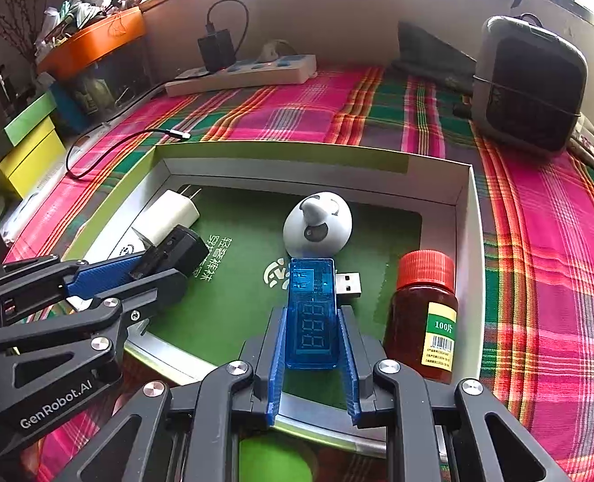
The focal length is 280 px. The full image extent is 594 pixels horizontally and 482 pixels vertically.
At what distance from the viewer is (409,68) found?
32.9 cm

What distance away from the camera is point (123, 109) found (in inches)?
17.15

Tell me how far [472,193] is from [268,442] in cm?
14.6

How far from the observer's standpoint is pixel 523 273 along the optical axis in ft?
0.41

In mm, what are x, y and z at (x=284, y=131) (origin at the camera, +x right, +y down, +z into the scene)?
(-12, -103, 247)

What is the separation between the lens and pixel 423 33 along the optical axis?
27.3cm

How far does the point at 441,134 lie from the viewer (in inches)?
8.69

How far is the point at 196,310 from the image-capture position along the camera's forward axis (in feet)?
0.47

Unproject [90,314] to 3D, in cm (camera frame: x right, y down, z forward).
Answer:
(-8.3, 2.9, 8.4)

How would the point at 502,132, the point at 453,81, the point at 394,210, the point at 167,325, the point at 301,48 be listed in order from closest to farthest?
the point at 167,325
the point at 394,210
the point at 502,132
the point at 453,81
the point at 301,48

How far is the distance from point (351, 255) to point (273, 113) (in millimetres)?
197

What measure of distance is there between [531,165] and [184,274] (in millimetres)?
304

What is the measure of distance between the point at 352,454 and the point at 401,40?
0.47 metres

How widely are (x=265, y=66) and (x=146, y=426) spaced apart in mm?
410

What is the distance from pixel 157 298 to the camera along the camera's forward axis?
12.0 cm

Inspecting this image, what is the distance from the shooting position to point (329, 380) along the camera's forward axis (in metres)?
0.11

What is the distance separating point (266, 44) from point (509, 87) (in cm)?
34.0

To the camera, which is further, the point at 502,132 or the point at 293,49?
the point at 293,49

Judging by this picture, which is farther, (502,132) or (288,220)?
(502,132)

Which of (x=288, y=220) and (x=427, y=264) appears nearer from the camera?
(x=427, y=264)

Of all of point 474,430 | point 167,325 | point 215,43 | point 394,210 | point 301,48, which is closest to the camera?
point 474,430

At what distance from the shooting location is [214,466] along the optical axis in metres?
0.04

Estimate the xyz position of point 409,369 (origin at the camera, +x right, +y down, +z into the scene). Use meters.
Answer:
(0.034, 0.039, 0.072)
